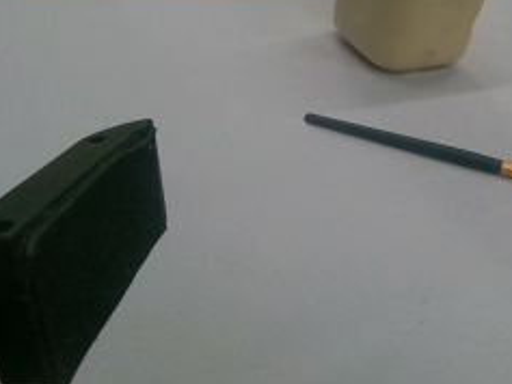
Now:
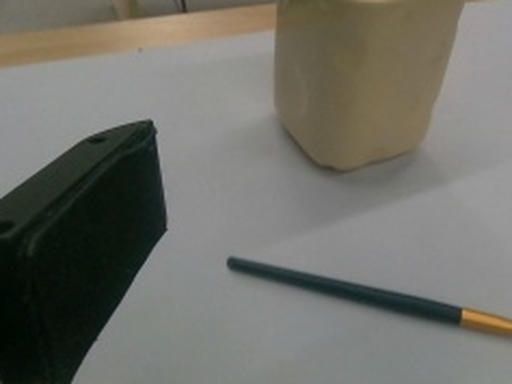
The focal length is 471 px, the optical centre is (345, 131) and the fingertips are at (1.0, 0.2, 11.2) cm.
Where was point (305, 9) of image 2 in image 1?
out of view
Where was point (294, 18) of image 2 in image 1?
out of view
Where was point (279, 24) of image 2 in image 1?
out of view
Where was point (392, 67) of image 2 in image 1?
out of view
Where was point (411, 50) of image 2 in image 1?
out of view
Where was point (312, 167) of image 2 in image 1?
[368, 68]
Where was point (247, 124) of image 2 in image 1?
[308, 37]
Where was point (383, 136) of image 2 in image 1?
[432, 41]
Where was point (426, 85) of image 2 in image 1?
out of view
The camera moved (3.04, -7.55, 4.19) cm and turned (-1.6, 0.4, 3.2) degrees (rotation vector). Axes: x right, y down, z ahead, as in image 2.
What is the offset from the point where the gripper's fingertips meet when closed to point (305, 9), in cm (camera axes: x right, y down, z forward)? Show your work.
In image 1: out of view, so can't triangulate
Estimated depth ≈ 23.9 cm
Right of the camera = (x - centre x) * depth / focal length = (305 - 345) * 23.9 / 471 = -2.0 cm
Down from the camera = (y - centre y) * depth / focal length = (9 - 131) * 23.9 / 471 = -6.2 cm
From the fingertips = (right, down, depth) - fingertips = (-2.0, -6.2, 23.9) - (1.0, 0.2, 11.2) = (-3.0, -6.4, 12.7) cm
If I closed now, would that point be between the fingertips? no
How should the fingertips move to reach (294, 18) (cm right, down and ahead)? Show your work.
In image 1: out of view, so can't triangulate
Estimated depth ≈ 25.0 cm
Right of the camera = (x - centre x) * depth / focal length = (294 - 345) * 25.0 / 471 = -2.7 cm
Down from the camera = (y - centre y) * depth / focal length = (18 - 131) * 25.0 / 471 = -6.0 cm
From the fingertips = (right, down, depth) - fingertips = (-2.7, -6.0, 25.0) - (1.0, 0.2, 11.2) = (-3.7, -6.2, 13.8) cm
If I closed now, would that point be between the fingertips? no
